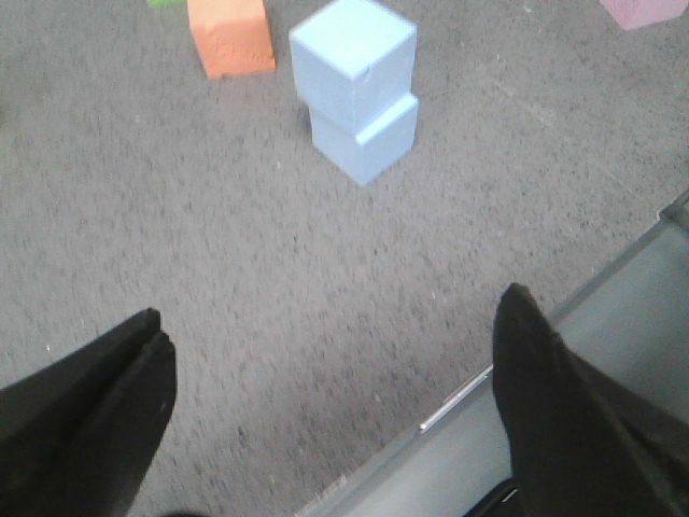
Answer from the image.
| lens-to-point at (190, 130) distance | 454mm |
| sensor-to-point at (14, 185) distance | 429mm |
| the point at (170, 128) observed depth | 456mm |
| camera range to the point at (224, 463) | 328mm |
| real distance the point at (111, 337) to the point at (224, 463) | 271mm |
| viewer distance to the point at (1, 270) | 392mm |
